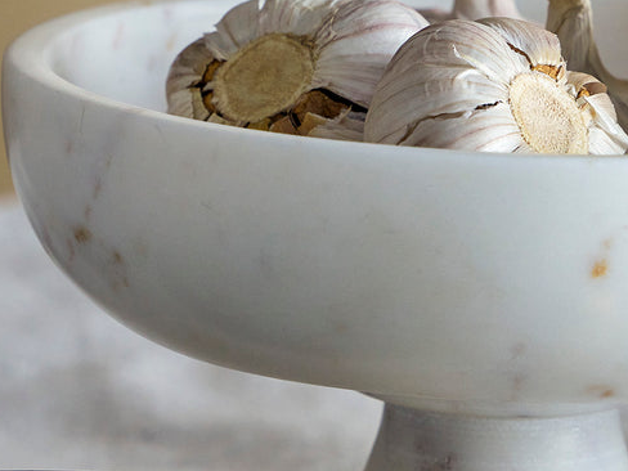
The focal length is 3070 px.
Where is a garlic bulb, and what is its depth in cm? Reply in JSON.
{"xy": [489, 93], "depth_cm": 68.2}
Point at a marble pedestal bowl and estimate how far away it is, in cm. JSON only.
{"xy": [528, 309], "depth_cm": 66.0}
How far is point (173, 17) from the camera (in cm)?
81.6
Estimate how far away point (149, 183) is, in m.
0.684
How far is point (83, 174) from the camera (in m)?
0.700
